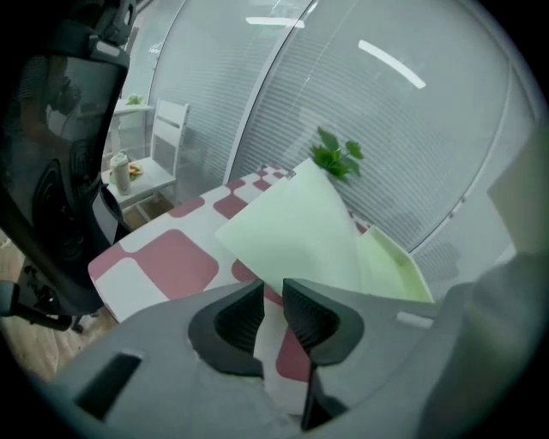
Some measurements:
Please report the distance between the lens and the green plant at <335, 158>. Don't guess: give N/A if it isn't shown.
36.7 cm
